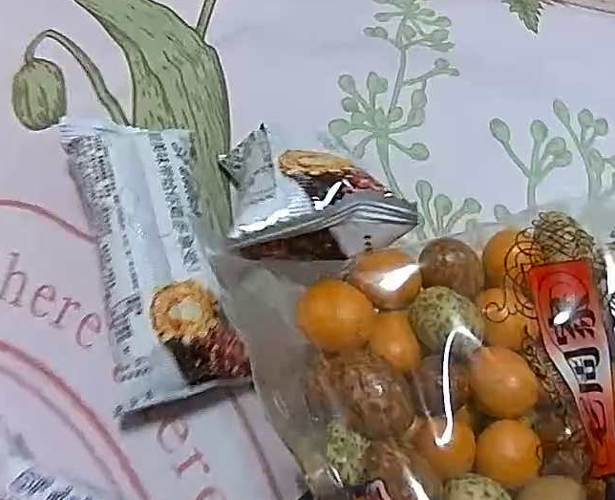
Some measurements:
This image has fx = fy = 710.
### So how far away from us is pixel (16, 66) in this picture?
273 millimetres

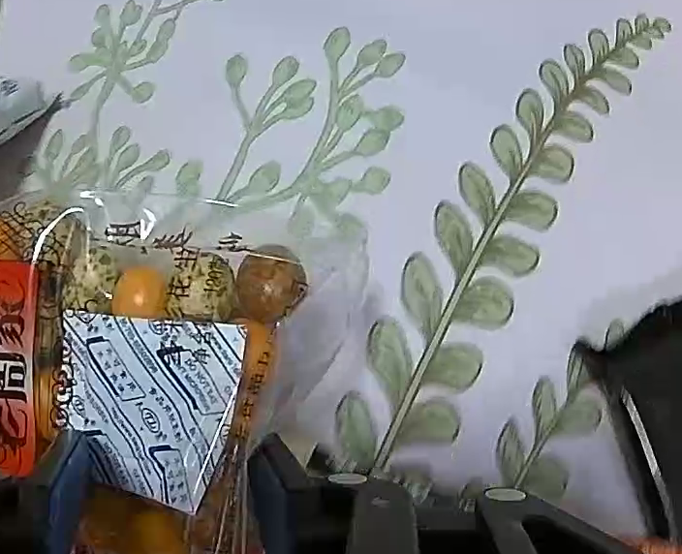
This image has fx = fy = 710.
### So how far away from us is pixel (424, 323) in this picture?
203 millimetres

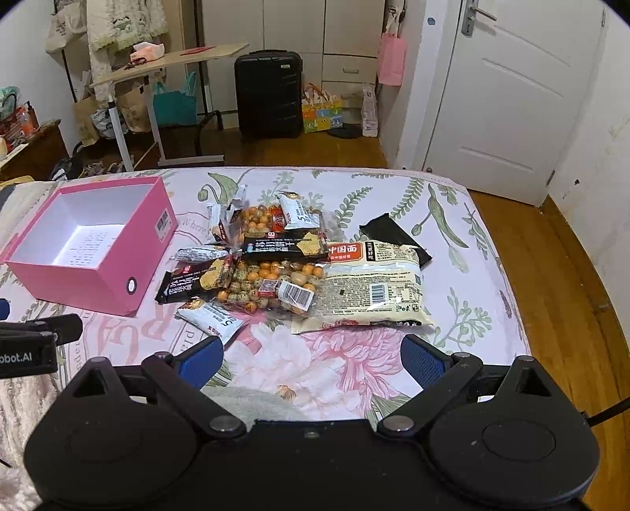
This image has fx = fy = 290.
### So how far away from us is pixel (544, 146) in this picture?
1071 millimetres

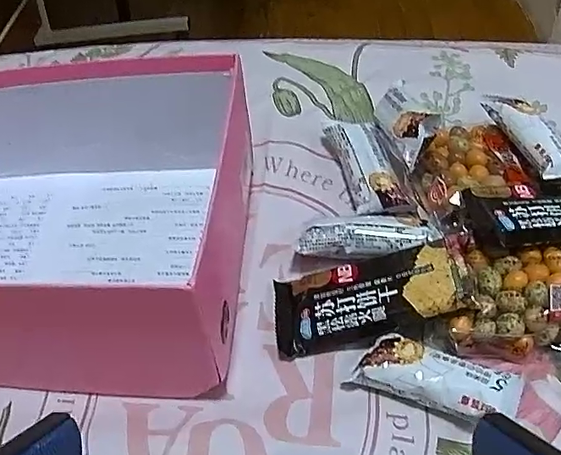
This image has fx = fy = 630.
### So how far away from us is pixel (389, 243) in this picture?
409 millimetres

